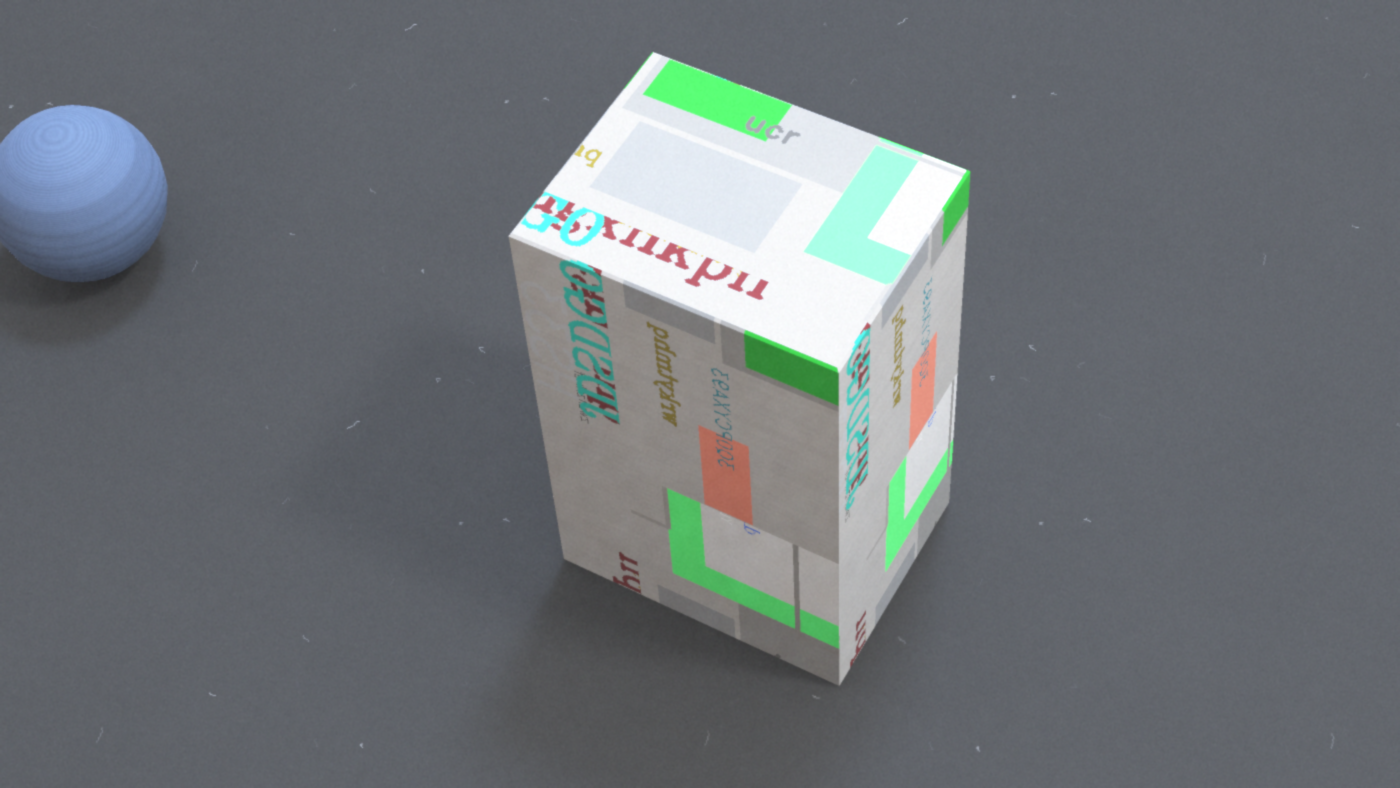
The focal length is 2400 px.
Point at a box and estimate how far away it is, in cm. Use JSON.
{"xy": [746, 358], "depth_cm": 58.1}
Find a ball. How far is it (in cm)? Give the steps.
Pixel: (79, 193)
Endpoints: (83, 106), (83, 281)
Size in the image = 281 - 106 = 175 px
Real size ~ 5.5 cm
Depth = focal length * real size / size in the image = 2400 * 5.5 / 175 = 75.4 cm
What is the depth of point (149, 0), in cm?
86.6
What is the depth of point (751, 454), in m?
0.61
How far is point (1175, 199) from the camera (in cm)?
78.7
